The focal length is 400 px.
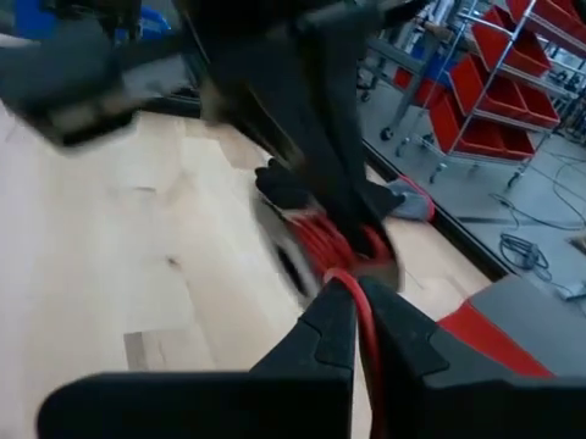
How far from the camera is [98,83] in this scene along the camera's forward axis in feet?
0.402

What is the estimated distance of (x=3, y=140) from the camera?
34.4 cm

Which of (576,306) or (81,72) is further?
(576,306)

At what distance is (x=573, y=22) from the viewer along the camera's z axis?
257.1 centimetres

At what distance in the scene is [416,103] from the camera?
326.1cm

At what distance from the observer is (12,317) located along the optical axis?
0.708ft

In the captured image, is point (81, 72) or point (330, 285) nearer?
point (330, 285)

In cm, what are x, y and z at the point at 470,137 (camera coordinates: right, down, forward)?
(135.2, -62.7, 291.1)

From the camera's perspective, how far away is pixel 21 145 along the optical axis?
13.60 inches

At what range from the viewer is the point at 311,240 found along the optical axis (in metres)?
0.161

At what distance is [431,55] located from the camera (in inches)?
122.08

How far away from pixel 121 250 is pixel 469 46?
3147 millimetres

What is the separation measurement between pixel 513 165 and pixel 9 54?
3.843 m

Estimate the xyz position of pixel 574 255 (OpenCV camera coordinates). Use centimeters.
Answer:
(198.3, 25.4, 263.2)

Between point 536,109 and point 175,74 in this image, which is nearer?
point 175,74

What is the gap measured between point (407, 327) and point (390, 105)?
397.9 cm

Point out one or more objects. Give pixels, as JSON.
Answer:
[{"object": "red cord", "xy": [354, 283]}]

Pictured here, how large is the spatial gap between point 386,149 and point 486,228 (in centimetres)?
101.8
